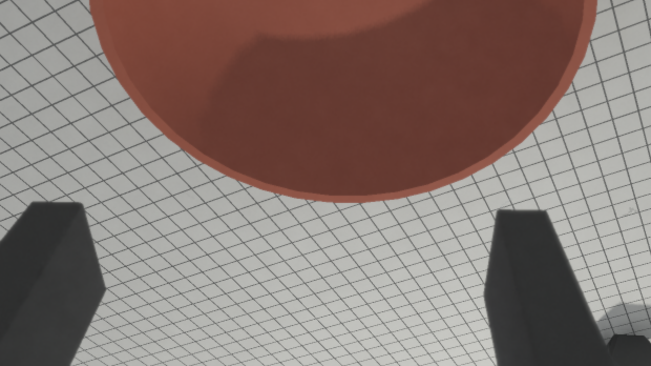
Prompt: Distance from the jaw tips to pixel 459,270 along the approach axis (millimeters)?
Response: about 123 mm

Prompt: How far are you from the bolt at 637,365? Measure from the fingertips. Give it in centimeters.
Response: about 24.1 cm

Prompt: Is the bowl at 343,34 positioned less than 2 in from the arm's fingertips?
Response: no

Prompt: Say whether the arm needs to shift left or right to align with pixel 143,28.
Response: left

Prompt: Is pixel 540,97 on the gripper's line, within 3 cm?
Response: no

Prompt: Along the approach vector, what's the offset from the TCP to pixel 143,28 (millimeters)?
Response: about 78 mm

